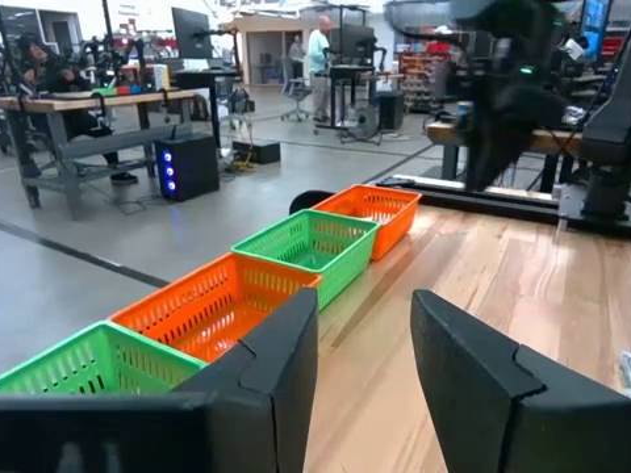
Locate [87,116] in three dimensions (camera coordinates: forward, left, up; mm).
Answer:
(3141, 1650, 871)

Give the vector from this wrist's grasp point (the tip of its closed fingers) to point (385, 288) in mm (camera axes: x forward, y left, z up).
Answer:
(377, -66, -39)

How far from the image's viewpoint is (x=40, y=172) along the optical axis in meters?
3.348

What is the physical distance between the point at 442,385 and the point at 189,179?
11.707 ft

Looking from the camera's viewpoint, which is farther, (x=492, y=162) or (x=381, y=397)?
(x=492, y=162)

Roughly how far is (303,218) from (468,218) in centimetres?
30.6

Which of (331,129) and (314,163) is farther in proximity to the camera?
(331,129)

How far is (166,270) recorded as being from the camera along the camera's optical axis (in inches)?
92.39

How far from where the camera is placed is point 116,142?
3.188 meters

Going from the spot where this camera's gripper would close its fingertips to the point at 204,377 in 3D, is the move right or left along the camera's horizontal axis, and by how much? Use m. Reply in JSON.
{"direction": "left", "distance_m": 0.031}

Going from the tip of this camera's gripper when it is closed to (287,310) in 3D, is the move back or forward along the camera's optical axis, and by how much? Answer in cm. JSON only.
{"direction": "back", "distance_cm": 1.8}

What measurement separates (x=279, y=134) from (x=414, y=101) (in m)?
1.977

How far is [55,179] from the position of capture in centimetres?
323.9

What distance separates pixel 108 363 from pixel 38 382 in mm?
47

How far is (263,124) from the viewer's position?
5.916m

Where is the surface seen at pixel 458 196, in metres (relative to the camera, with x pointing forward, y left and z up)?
(0.752, -0.255, 0.072)

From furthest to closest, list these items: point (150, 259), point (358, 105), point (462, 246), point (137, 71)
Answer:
1. point (358, 105)
2. point (137, 71)
3. point (150, 259)
4. point (462, 246)

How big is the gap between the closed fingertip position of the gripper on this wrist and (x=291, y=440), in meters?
0.045

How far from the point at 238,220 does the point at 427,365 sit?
3.004 meters

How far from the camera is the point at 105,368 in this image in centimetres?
32.7

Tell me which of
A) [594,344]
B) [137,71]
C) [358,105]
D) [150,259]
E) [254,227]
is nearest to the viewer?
[594,344]

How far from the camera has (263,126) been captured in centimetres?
581.8

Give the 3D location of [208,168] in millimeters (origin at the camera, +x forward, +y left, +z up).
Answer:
(3557, 880, 558)

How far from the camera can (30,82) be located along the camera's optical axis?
3003 millimetres

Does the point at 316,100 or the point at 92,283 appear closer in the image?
the point at 92,283

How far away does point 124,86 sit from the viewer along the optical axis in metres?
3.342

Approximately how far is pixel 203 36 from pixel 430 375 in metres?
4.014
